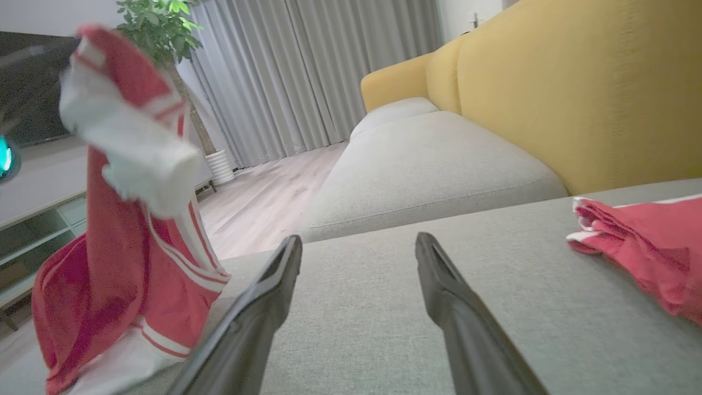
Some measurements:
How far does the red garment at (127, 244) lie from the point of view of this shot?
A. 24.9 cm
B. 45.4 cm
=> A. 24.9 cm
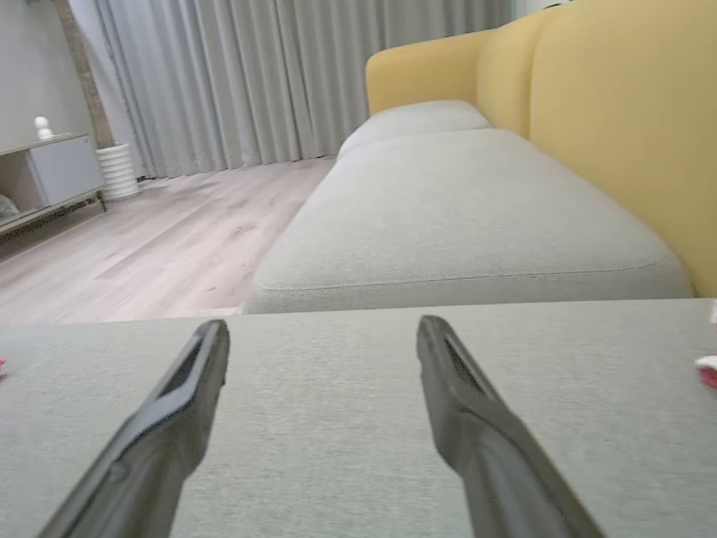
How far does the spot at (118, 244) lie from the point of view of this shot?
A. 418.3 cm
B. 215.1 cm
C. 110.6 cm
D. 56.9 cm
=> B. 215.1 cm
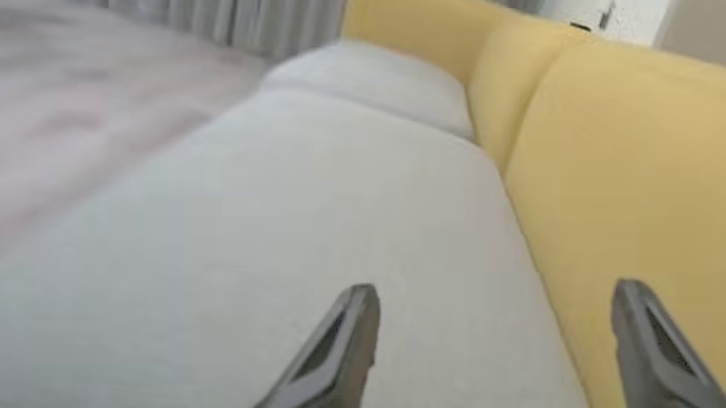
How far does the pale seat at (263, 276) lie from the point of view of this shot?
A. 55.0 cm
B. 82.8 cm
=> A. 55.0 cm
